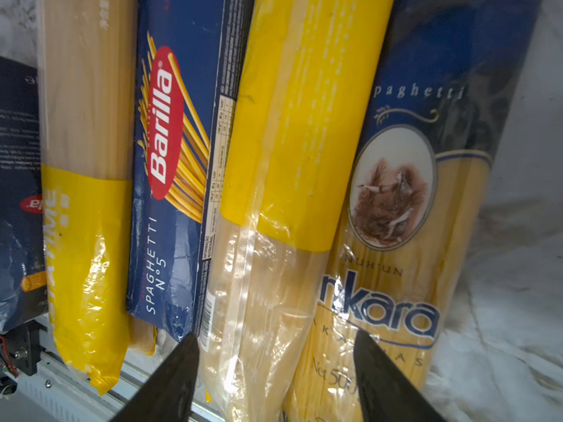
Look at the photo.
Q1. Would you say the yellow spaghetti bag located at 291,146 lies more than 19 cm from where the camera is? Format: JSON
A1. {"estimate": false}

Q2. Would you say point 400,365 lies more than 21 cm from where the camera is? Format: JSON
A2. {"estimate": false}

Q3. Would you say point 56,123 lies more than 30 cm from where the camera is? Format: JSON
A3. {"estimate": false}

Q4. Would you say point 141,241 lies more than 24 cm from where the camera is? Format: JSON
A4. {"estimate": false}

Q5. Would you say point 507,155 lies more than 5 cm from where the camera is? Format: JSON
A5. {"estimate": true}

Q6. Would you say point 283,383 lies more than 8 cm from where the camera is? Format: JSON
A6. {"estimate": true}

